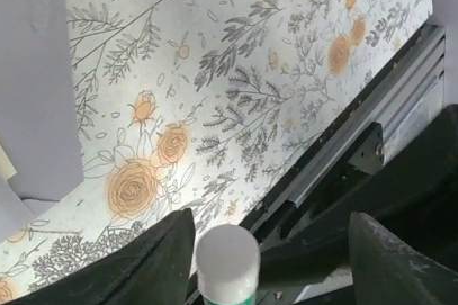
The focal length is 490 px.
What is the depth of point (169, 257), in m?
0.11
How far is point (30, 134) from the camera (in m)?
0.25
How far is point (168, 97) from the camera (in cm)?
32.6
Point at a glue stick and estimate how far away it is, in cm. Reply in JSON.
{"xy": [229, 248], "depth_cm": 15.4}
